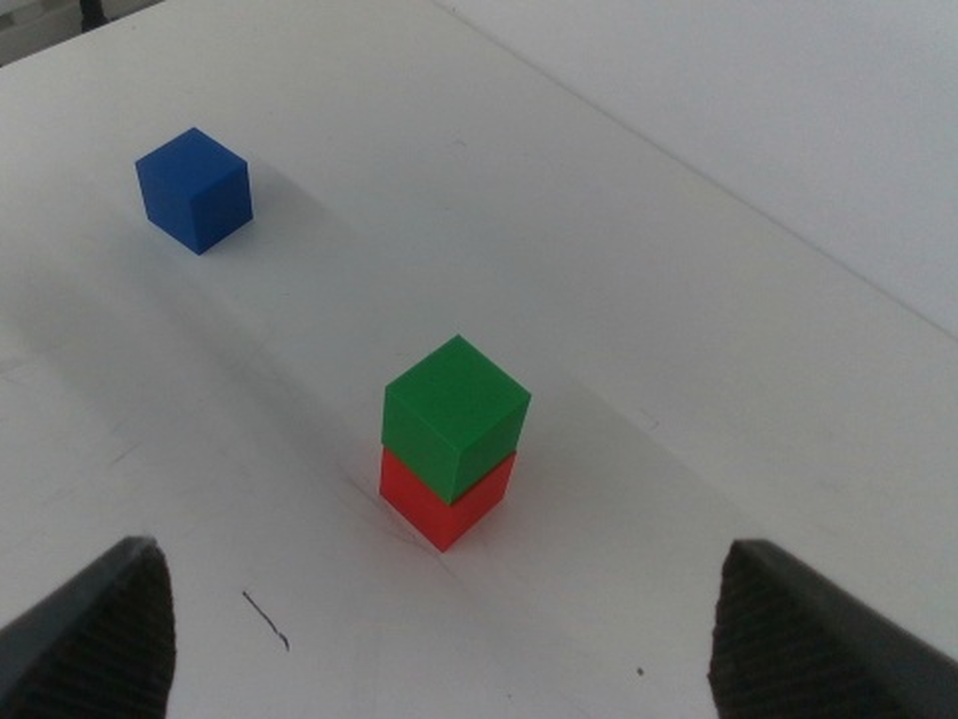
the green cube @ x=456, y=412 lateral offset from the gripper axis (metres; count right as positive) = +0.017
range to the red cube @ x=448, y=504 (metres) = 0.446
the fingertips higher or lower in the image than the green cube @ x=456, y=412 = lower
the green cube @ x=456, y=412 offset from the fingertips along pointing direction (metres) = 0.279
